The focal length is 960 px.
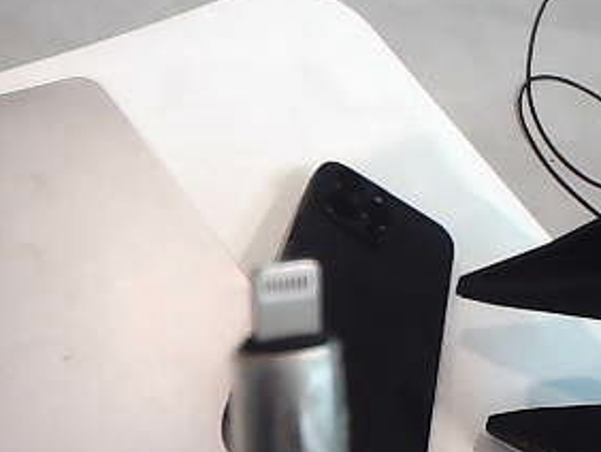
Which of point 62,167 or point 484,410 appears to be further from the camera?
point 484,410

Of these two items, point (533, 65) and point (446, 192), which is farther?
point (533, 65)

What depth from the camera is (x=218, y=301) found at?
391 millimetres

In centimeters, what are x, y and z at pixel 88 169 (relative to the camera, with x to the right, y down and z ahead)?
(-8.6, -2.3, 40.5)

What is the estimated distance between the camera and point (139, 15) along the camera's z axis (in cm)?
151.7

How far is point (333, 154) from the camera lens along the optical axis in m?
0.496

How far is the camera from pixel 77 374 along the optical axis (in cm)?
35.1

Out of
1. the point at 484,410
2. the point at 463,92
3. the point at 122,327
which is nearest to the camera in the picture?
the point at 122,327

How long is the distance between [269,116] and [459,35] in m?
1.411

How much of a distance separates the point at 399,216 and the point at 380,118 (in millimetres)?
76

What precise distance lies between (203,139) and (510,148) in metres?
1.288

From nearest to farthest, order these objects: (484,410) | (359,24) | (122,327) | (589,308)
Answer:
1. (589,308)
2. (122,327)
3. (484,410)
4. (359,24)

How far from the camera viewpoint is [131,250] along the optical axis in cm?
39.0

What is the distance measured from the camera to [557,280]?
0.366m

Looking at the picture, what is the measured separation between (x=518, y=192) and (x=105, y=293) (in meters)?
1.324

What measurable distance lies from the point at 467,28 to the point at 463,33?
0.023 meters

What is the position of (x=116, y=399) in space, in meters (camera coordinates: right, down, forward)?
(-0.065, 0.061, 0.350)

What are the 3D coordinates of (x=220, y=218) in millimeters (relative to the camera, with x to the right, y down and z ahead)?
(-36, -3, 442)

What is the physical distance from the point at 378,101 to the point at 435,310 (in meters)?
0.142

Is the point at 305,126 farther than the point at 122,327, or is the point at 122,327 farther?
the point at 305,126

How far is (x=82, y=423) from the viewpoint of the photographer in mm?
341

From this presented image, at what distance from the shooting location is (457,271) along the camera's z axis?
48.0cm

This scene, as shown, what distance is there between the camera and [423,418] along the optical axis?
0.392m
